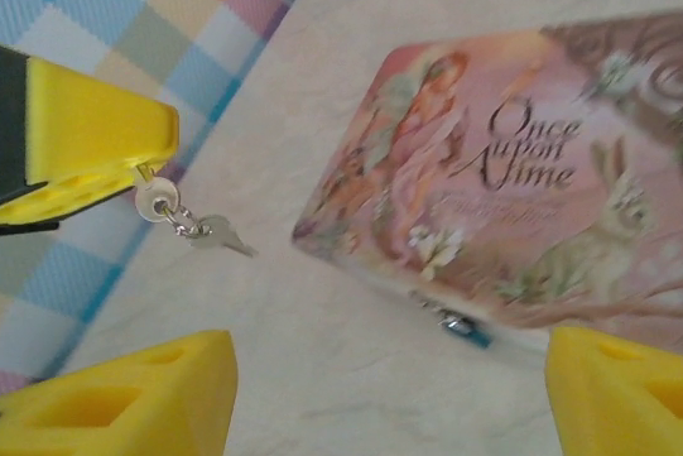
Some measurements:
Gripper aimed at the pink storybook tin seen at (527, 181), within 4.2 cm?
No
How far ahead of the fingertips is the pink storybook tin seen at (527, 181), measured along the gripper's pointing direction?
6.3 in
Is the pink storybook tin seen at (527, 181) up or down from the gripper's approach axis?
Down
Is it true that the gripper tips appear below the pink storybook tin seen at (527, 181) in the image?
Yes
